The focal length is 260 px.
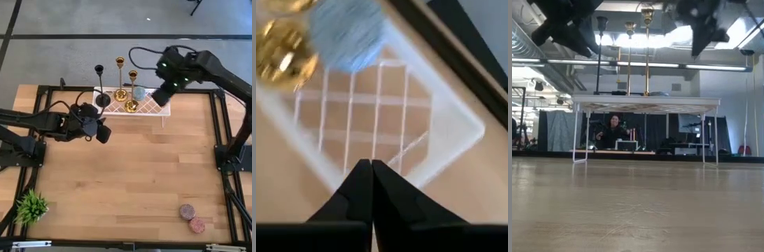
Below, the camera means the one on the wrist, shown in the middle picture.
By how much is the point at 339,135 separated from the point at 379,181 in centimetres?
15.5

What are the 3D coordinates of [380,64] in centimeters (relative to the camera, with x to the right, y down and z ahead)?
(-0.2, -5.7, 24.1)

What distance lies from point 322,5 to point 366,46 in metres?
0.048

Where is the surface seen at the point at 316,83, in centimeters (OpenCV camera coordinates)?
(-6.2, -3.9, 23.5)

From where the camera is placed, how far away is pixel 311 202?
37.2cm

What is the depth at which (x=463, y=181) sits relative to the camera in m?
0.392

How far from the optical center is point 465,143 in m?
0.236

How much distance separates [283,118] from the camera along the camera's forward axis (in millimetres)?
226

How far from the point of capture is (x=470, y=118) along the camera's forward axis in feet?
0.778

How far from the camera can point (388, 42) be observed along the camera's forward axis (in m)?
0.240

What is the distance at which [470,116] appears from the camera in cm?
23.7

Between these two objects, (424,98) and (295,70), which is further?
(424,98)

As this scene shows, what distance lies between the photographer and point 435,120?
243mm

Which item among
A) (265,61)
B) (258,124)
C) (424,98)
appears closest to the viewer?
(265,61)

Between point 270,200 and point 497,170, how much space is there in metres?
0.339

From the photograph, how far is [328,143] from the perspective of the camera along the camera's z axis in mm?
232

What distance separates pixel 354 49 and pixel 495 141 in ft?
0.940

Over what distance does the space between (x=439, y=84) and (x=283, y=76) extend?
13.8 centimetres

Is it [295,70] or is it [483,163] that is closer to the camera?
[295,70]

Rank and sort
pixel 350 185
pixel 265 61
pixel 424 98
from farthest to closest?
pixel 424 98
pixel 265 61
pixel 350 185

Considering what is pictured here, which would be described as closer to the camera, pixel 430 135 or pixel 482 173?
pixel 430 135

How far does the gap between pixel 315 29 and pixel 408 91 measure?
0.324ft

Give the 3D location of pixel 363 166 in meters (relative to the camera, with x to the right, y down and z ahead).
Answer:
(-0.007, 0.015, 0.096)
